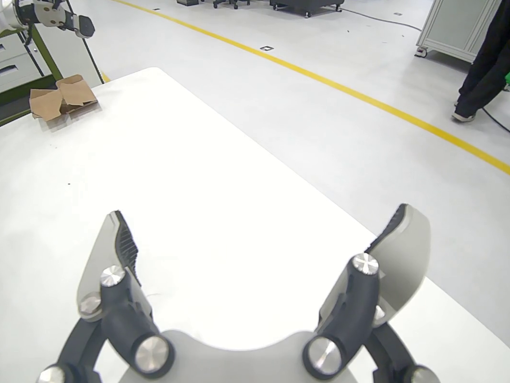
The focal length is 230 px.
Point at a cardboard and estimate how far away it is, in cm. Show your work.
Location: (74, 94)
Edges: (30, 109), (89, 86)
Size in pixels = sqrt((89 - 30)**2 + (109 - 86)**2) = 63 px
Actual size ~ 13.9 cm
Depth = focal length * actual size / size in pixels = 230 * 13.9 / 63 = 50.7 cm
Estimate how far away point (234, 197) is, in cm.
38.7
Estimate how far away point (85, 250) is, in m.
0.334
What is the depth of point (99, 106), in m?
0.561
